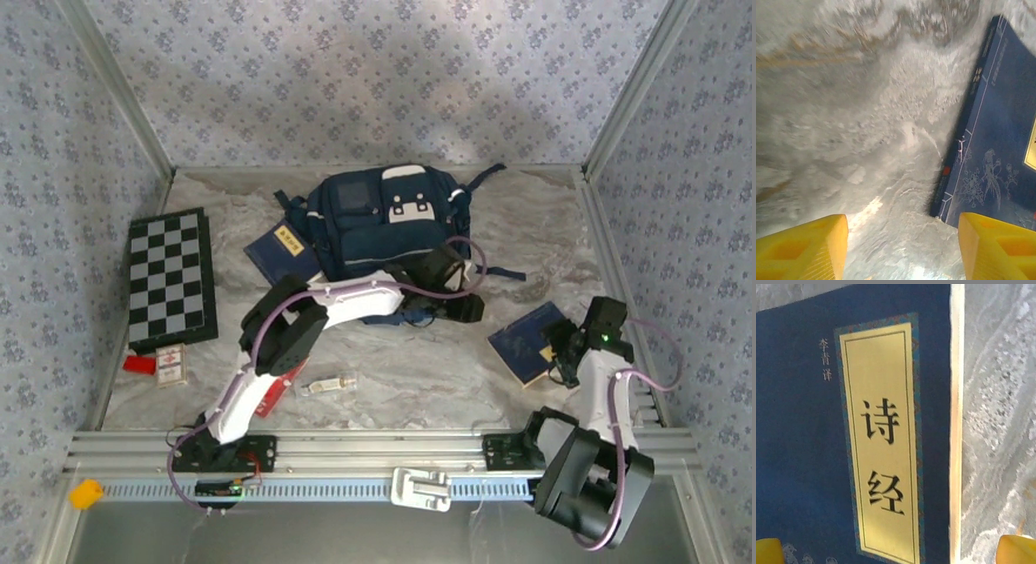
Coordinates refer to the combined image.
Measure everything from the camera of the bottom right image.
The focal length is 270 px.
How far must you still advance to be level with the gold title label at (881, 459)?

Around 0.022 m

Measure the sideways offset of the gold title label at (881, 459) from the jaws.

0.003 m left

